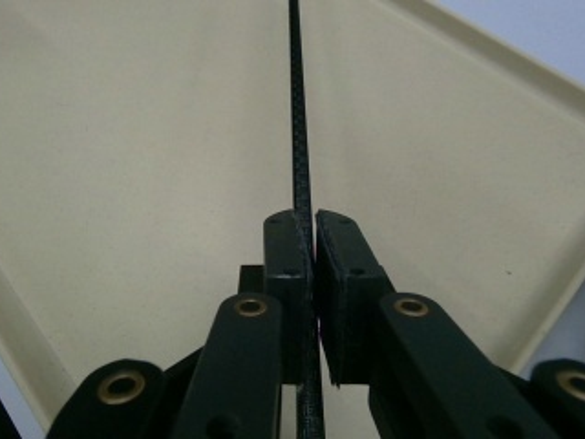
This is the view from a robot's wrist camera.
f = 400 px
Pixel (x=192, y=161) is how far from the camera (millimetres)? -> 178 mm
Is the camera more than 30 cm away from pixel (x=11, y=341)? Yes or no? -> No
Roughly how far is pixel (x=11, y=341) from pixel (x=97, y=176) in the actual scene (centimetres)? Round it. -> 7 cm
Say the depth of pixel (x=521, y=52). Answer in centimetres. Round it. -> 21 cm
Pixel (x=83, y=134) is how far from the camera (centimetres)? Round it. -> 18 cm
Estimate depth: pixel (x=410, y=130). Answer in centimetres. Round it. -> 19 cm
